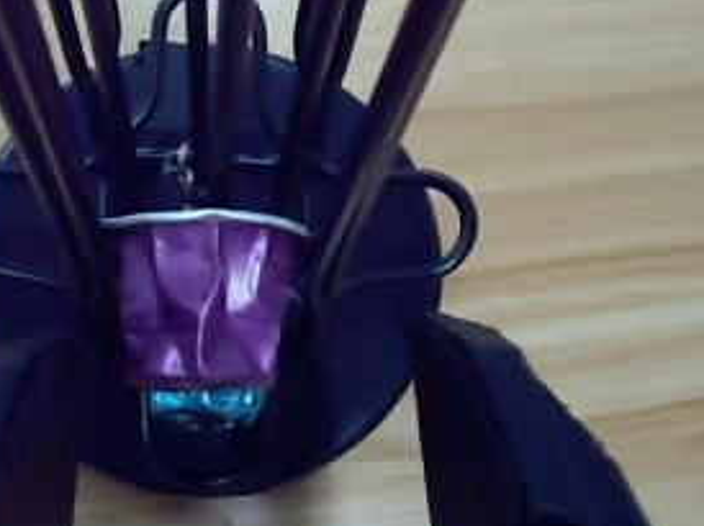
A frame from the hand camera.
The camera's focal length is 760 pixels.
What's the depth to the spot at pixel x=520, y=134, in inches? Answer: 8.4 inches
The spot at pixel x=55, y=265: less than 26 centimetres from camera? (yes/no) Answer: Yes
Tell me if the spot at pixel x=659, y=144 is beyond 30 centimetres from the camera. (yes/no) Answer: No
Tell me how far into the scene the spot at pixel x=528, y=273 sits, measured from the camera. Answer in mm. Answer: 200 millimetres
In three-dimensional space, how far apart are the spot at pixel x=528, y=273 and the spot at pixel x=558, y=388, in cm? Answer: 3.0 centimetres
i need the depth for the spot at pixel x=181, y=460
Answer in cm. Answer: 15.5 centimetres
